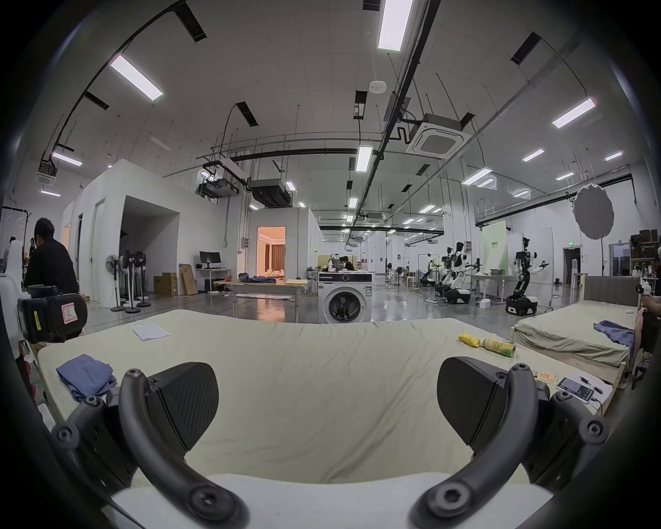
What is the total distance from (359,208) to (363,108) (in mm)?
4205

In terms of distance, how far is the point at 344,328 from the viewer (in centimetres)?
108.3

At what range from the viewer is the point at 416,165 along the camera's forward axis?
7325mm

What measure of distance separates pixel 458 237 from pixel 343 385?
24.671ft

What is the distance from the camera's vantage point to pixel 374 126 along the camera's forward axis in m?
5.144

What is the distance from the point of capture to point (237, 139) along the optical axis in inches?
219.27

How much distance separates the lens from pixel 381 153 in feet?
13.897

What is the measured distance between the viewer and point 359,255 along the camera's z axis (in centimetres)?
833.9

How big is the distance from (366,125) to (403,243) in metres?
5.095

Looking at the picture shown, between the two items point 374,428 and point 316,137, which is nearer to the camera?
point 374,428

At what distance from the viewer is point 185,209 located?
4652 millimetres

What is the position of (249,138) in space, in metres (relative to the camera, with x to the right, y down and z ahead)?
(-2.872, -4.482, 5.612)

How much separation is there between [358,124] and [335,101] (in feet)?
3.970

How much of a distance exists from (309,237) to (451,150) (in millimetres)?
5549

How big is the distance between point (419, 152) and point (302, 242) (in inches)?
197.58

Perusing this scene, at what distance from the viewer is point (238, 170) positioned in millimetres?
4531

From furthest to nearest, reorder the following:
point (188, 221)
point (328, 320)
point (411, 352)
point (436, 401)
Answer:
point (188, 221)
point (328, 320)
point (411, 352)
point (436, 401)

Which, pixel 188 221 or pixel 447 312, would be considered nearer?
pixel 447 312

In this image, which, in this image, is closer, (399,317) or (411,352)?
(411,352)

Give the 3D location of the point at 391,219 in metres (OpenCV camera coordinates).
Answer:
(2.884, -2.155, 8.925)

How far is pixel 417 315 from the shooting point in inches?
140.59

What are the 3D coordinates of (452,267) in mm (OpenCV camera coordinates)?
(3367, 77, 4743)

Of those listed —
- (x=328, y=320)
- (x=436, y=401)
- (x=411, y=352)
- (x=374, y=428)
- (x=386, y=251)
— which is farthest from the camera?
(x=386, y=251)
